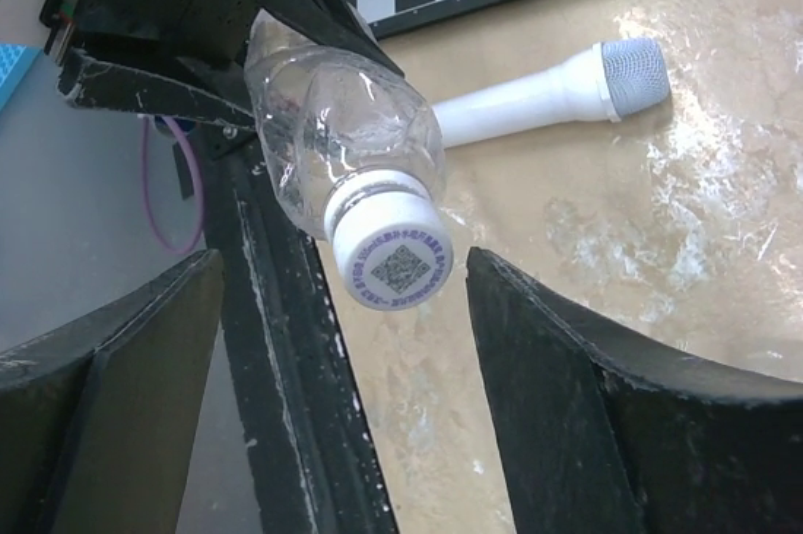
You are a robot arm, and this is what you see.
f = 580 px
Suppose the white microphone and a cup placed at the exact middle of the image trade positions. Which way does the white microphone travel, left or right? left
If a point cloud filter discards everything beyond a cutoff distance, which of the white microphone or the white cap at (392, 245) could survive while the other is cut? the white cap
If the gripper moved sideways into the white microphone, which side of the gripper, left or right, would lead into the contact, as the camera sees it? right
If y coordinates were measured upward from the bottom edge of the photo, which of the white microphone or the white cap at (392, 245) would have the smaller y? the white cap
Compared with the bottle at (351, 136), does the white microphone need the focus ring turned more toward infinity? yes
